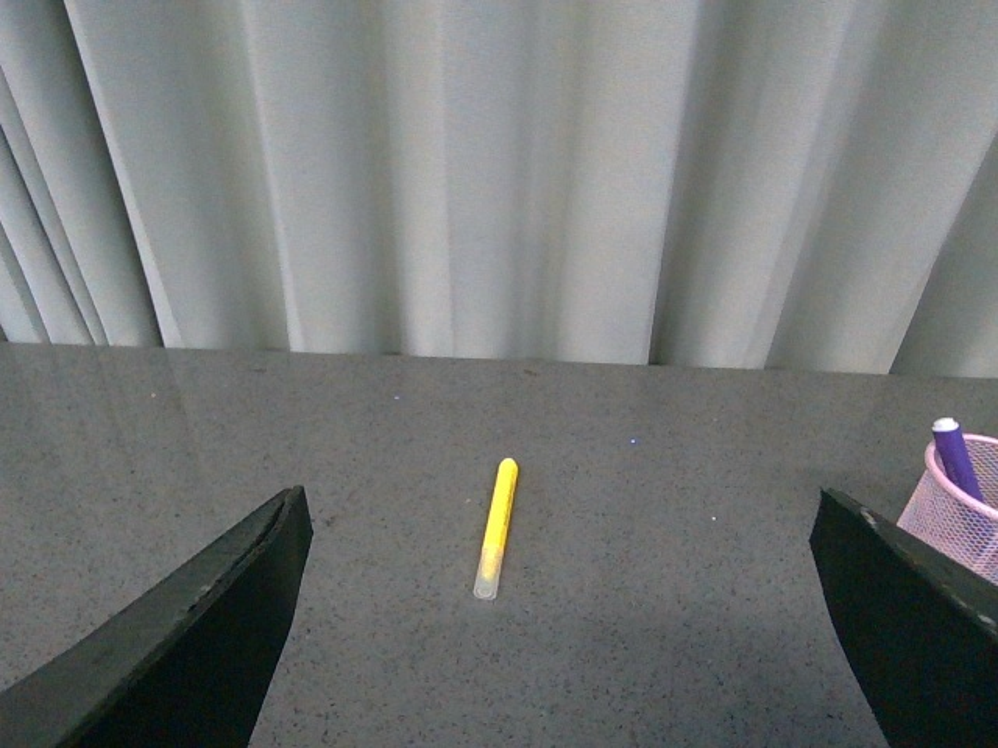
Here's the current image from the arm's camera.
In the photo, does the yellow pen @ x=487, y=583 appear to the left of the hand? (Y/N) Y
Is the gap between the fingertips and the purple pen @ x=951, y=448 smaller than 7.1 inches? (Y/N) N
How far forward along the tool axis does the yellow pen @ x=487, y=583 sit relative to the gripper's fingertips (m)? ~0.212 meters
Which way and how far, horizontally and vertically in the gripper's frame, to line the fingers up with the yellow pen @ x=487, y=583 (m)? 0.017 meters to the left, 0.251 meters down
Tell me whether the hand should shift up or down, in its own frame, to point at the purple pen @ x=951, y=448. down
